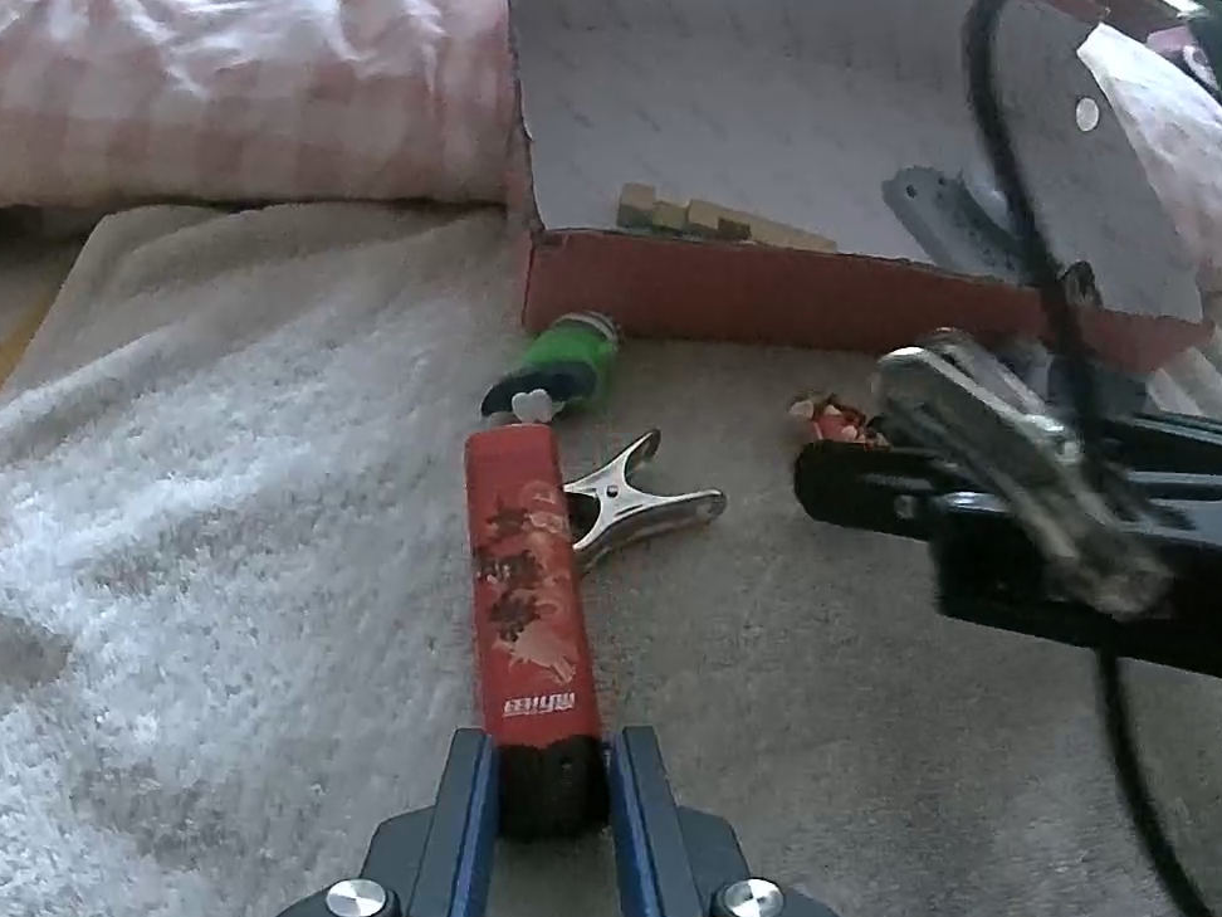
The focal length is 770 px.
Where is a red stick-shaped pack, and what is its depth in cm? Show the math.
Location: (529, 590)
Opposite edges: (474, 631), (584, 615)
Size in the image = √((584 − 474)² + (631 − 615)²) = 111 px
Real size ≈ 2.0 cm
Depth = focal length × real size / size in the image = 770 × 2.0 / 111 = 13.9 cm
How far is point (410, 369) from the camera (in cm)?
21.0
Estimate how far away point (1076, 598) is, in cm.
9.2
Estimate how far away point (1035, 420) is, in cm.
9.5
